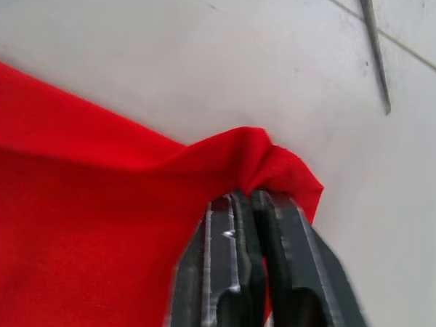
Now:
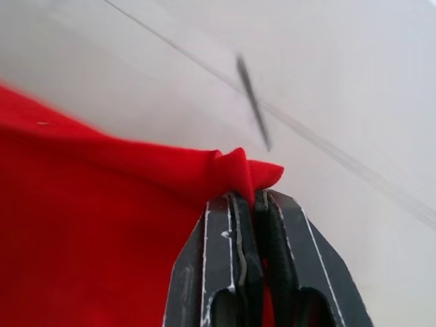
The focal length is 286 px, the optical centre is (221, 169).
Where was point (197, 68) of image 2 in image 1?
out of view
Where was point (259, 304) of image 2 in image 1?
on the gripper
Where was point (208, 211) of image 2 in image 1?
on the gripper
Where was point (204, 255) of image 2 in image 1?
on the gripper
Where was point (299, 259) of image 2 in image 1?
on the gripper
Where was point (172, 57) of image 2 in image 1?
out of view
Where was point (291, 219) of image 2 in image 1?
on the gripper
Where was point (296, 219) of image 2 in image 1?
on the gripper
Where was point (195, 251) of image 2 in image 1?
on the gripper
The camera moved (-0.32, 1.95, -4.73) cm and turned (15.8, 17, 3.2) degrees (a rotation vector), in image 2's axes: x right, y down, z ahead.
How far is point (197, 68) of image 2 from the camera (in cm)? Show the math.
Match in image 1: out of view, so can't triangulate
Estimated depth ≈ 16.2 cm
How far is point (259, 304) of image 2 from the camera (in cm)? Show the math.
Match in image 1: it moves with the camera, so can't triangulate
Estimated depth ≈ 6.1 cm
